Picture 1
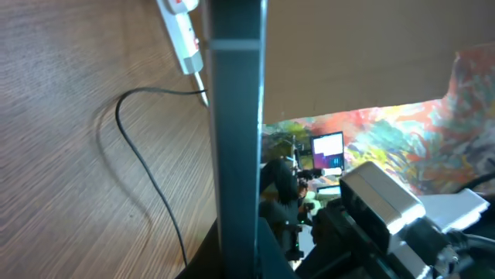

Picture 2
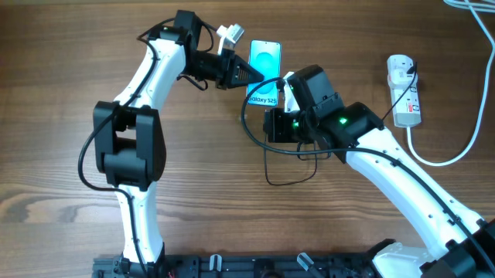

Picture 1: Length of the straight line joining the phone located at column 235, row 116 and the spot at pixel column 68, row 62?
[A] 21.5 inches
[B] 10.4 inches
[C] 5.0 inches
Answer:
B
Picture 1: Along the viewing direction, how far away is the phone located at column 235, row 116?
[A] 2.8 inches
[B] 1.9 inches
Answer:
B
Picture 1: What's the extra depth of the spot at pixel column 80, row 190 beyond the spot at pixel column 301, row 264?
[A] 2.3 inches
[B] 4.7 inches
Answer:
A
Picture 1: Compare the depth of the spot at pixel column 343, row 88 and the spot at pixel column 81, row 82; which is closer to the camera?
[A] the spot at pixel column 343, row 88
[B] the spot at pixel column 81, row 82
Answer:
B
